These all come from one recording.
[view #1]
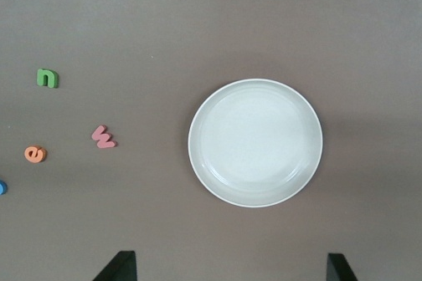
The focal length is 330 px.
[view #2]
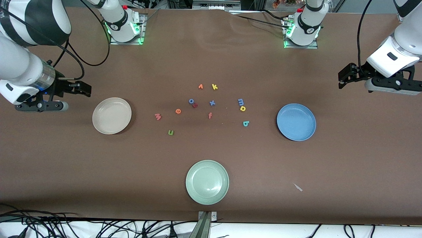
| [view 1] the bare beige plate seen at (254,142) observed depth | 19.6 in |
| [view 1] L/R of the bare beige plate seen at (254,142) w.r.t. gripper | right |
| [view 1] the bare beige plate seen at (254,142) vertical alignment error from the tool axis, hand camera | up: 0.8 in |
